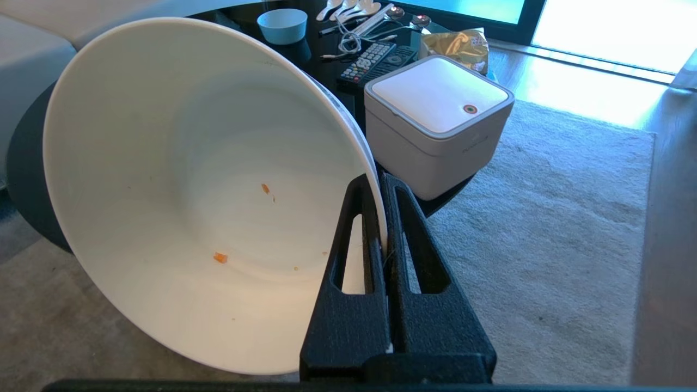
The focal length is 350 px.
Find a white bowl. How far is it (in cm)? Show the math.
Pixel: (281, 22)
Opposite edges: (260, 26), (305, 26)
Span in pixels = 305 - 260 = 45 px
Actual span ≈ 10.6 cm
Distance from the camera = focal length · actual span / span in pixels = 350 · 10.6 / 45 = 82.4 cm
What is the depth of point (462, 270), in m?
0.898
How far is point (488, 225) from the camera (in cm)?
100.0
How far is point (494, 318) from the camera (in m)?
0.813
